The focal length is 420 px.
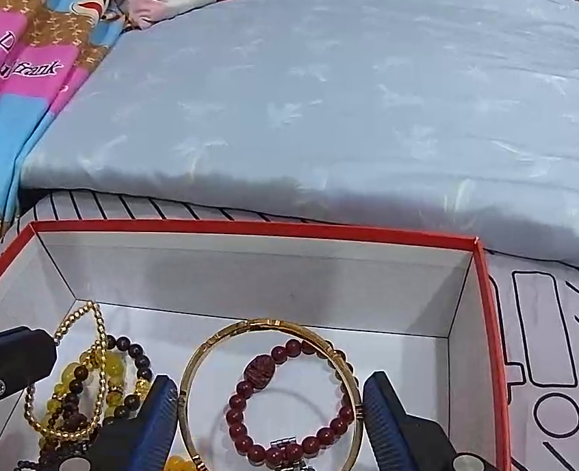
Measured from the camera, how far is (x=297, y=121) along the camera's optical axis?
0.31 metres

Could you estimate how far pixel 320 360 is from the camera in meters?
0.20

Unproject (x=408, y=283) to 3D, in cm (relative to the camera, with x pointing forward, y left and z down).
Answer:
(18.1, -5.2, 2.0)

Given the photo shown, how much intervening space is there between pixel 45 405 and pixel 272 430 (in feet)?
0.41

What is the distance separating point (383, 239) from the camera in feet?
0.56

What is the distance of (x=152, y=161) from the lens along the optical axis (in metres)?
0.29

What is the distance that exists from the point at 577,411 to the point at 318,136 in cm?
23.3

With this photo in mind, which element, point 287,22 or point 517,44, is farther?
point 287,22

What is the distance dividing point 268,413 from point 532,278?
0.548ft

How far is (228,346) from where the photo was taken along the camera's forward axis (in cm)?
20.8

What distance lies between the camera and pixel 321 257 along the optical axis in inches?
7.13

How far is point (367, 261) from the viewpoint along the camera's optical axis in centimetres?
17.7

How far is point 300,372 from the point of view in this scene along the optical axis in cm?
19.2

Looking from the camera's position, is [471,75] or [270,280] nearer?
[270,280]

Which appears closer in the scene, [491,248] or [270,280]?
[270,280]

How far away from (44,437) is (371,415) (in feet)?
0.52

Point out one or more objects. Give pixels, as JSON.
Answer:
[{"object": "bracelet", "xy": [324, 437]}, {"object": "bangle", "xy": [194, 437]}]

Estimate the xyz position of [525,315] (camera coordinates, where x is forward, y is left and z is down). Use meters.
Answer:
(0.202, -0.129, 0.040)
